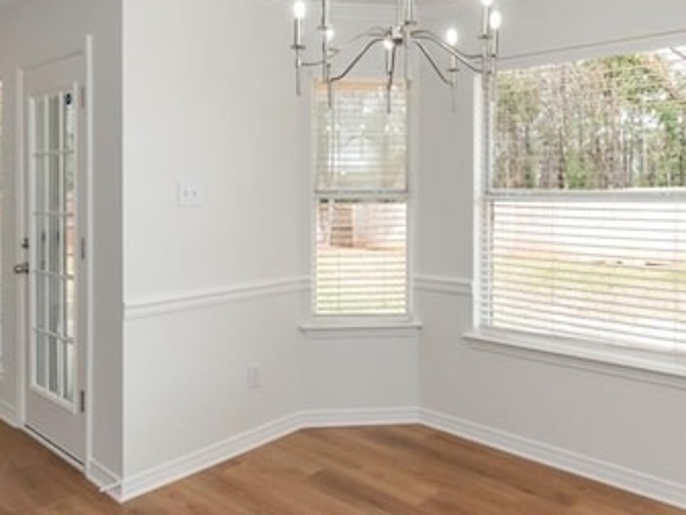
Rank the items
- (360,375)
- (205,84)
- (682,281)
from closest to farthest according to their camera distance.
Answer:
1. (682,281)
2. (205,84)
3. (360,375)

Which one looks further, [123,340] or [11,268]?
[11,268]

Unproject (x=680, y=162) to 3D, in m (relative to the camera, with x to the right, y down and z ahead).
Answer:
(1.52, -0.43, 2.70)

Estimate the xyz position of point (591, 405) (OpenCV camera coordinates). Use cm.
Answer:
(122, 72, 305)

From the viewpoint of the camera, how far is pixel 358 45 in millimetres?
3666

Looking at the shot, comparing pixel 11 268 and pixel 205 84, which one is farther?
pixel 11 268

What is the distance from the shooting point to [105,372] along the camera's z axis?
3175 millimetres

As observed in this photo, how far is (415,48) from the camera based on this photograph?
3596 millimetres

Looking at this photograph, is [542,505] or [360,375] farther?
[360,375]

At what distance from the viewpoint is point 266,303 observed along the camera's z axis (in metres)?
3.63

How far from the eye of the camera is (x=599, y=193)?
2.97 m

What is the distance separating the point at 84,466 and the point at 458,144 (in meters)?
2.52

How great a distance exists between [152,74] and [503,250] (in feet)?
6.51

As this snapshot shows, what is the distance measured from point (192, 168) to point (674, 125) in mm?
2299

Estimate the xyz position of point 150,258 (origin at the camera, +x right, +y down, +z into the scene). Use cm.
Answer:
(-89, 0, 310)

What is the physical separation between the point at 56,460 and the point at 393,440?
1.75m

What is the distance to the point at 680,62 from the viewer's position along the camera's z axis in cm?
266

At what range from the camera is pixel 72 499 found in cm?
310

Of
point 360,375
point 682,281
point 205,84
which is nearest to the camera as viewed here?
point 682,281

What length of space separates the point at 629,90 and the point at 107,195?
2.50 metres

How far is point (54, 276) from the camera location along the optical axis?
360 cm

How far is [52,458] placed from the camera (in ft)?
11.7

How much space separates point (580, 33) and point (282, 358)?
2.37 meters
